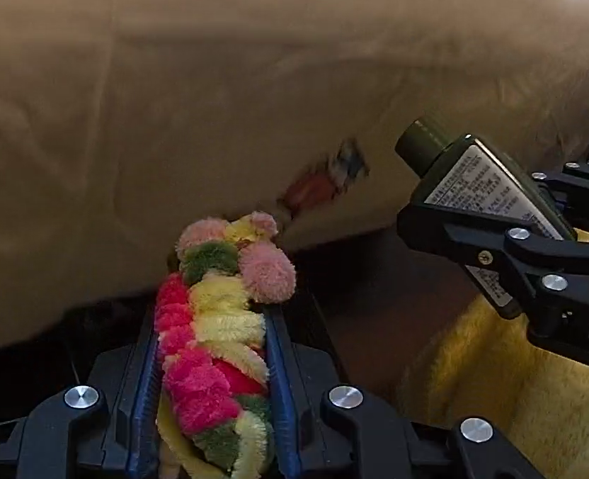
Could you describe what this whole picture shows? Black gripper jaws with blue inner edges hold a fuzzy, colorful bundle in pink, yellow and green. On the right, another black gripper holds a dark bottle with a pale printed label, near something yellow and fluffy. A plain brownish surface with a small, blurry colored mark fills the background.
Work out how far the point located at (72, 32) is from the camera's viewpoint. 0.095 metres
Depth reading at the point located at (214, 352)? 0.096 metres
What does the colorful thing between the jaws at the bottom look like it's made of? Soft, fuzzy yarn or pipe cleaners
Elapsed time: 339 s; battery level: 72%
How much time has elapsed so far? The elapsed time is 339 seconds.
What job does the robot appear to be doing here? Gripping and handling objects
